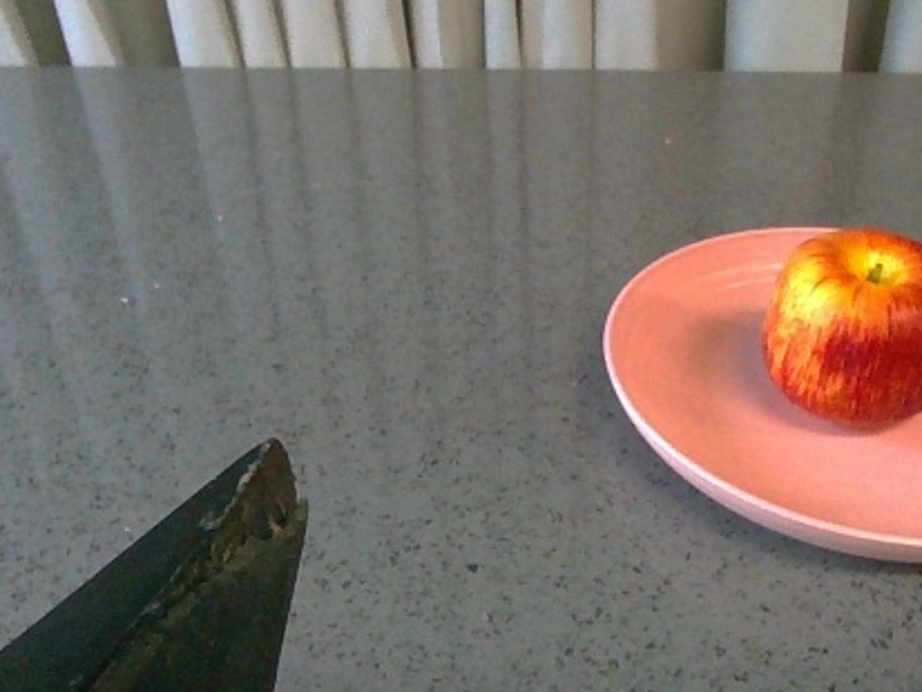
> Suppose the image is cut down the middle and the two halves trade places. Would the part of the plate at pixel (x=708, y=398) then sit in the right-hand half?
no
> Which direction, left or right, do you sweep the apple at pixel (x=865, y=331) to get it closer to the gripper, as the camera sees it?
left
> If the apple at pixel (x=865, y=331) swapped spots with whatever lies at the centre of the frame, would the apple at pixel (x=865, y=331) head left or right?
left
